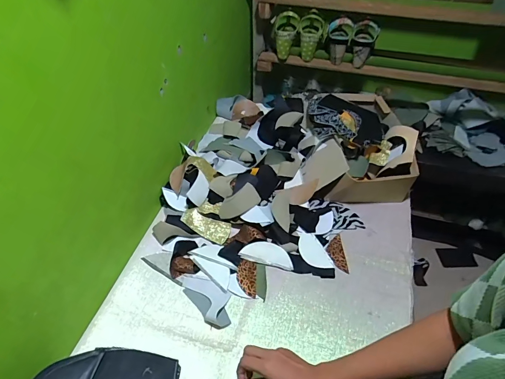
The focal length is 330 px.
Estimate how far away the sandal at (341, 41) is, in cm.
108.5
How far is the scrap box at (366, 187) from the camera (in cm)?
89.2
